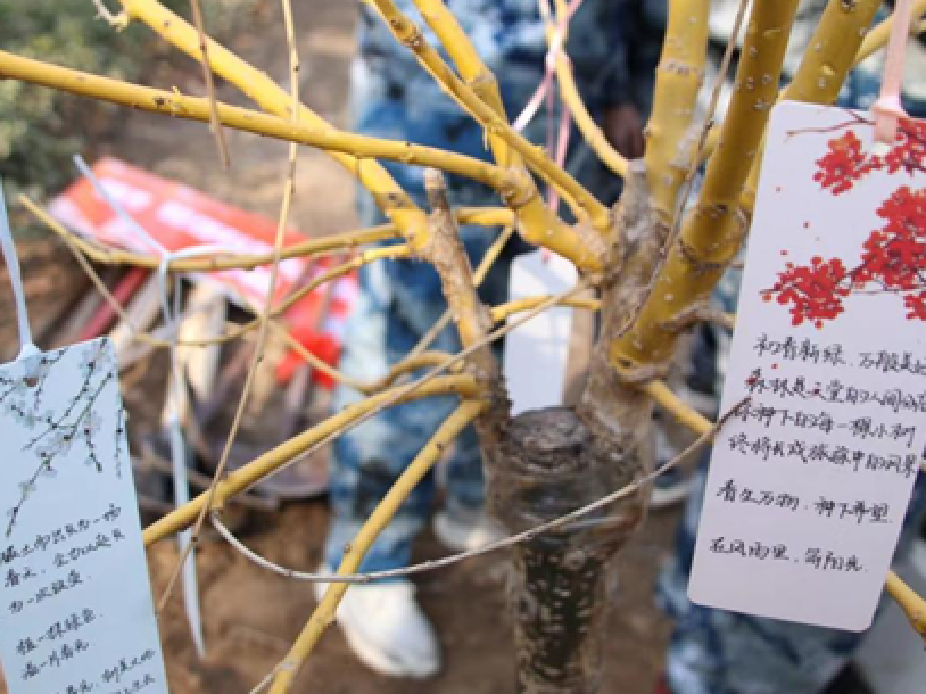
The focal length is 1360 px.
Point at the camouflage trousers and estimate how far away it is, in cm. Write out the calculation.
Location: (390, 342)
Edge pixels: (381, 569), (426, 114)
Size in the image = √((426 - 381)² + (569 - 114)²) = 457 px
Physical size ≈ 57.0 cm
Depth = focal length × physical size / size in the image = 1360 × 57.0 / 457 = 169.6 cm
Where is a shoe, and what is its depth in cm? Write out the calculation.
Location: (387, 629)
Edge pixels: (324, 569), (437, 672)
Size in the image = √((437 - 324)² + (672 - 569)²) = 153 px
Physical size ≈ 19.8 cm
Depth = focal length × physical size / size in the image = 1360 × 19.8 / 153 = 176.0 cm
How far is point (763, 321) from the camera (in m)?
0.78
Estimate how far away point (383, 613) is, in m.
1.77
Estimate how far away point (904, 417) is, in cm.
79.1
